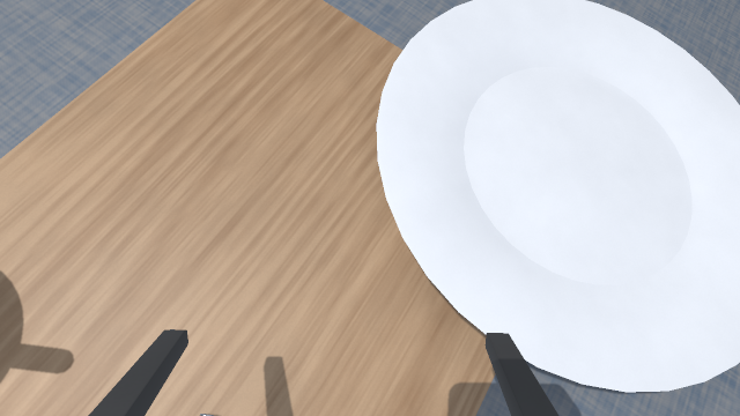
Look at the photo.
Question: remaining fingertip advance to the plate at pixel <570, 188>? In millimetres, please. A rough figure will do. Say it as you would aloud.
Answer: one hundred thirty-six millimetres

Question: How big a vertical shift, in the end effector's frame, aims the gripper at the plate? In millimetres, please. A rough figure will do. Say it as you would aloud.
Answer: up ten millimetres

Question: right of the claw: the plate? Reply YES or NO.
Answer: YES

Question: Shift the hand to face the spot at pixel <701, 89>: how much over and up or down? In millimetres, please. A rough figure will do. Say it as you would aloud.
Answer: right two hundred thirty-six millimetres and up sixty-four millimetres

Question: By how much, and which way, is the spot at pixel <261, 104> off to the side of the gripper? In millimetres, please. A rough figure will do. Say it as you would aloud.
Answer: left fifty-three millimetres

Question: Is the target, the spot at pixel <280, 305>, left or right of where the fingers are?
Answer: left

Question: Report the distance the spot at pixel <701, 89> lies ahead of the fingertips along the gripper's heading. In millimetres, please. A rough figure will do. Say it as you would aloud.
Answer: one hundred ninety-three millimetres

